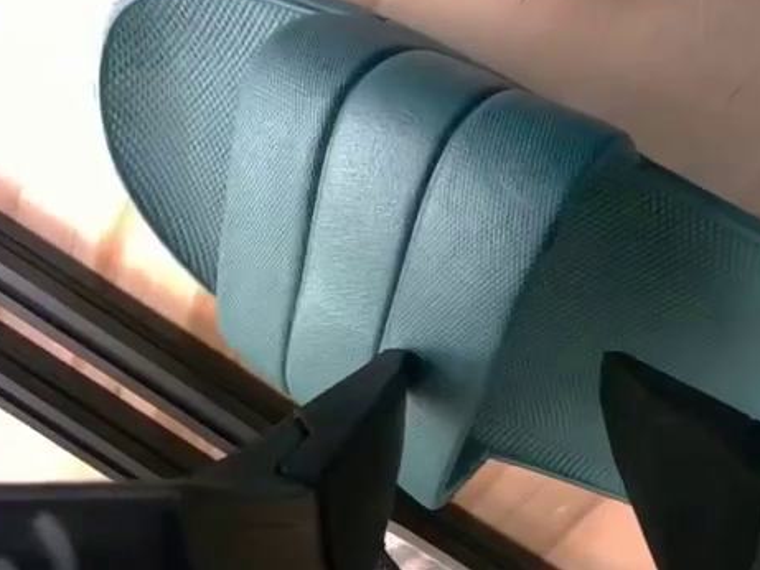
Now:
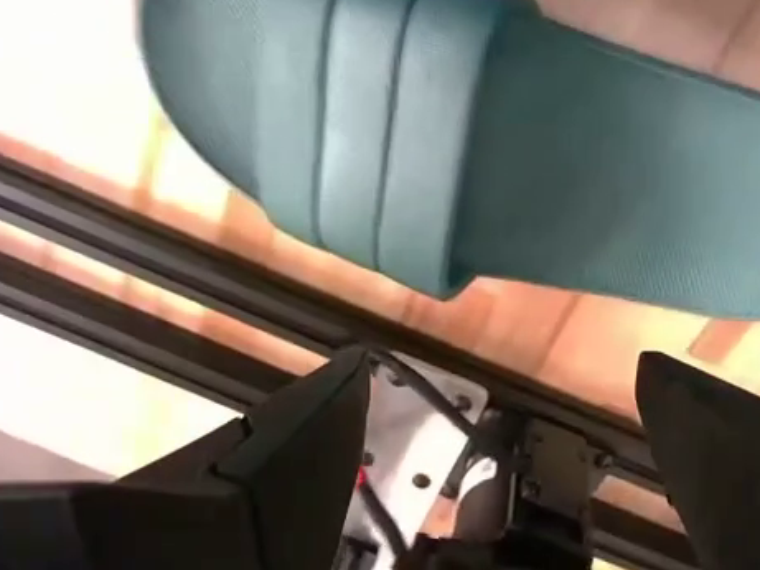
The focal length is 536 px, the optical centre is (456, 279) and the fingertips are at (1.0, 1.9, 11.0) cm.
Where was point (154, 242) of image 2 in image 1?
[107, 326]
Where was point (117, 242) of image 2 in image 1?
[68, 319]
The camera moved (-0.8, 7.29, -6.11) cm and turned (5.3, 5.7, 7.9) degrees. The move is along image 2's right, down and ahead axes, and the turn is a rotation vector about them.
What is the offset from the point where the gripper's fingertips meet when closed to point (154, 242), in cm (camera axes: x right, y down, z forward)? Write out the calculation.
Match in image 1: (107, 326)
Lens distortion: small
Without the rotation = (107, 326) rotated by (-5.3, -5.7, -7.9) degrees = (33, 438)
Shift in y = 438 - 242 = 196 px
Pixels from centre = 438 - 279 = 159 px
Depth = (focal length * move down - pixels from centre * move ahead) / shift = (536 * 7.29 - 159 * (-6.11)) / 196 = (3907.44 - (-971.49)) / 196 = 4878.93 / 196 = 24.9 cm
Right of the camera: about -14.2 cm
Down from the camera: about -1.7 cm
From the fingertips = (right, down, depth) - fingertips = (-14.2, -1.7, 24.9) - (1.0, 1.9, 11.0) = (-15.2, -3.6, 13.9) cm
Is that point where the fingertips would close? no
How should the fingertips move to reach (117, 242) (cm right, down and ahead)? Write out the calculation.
Match in image 1: (68, 319)
Lens distortion: small
Without the rotation = (68, 319) rotated by (-5.3, -5.7, -7.9) degrees = (-13, 437)
Shift in y = 437 - 242 = 195 px
Pixels from centre = 437 - 279 = 158 px
Depth = (focal length * move down - pixels from centre * move ahead) / shift = (536 * 7.29 - 158 * (-6.11)) / 195 = (3907.44 - (-965.38)) / 195 = 4872.82 / 195 = 25.0 cm
Right of the camera: about -16.0 cm
Down from the camera: about -1.7 cm
From the fingertips = (right, down, depth) - fingertips = (-16.0, -1.7, 25.0) - (1.0, 1.9, 11.0) = (-17.0, -3.6, 14.0) cm
Is that point where the fingertips would close? no
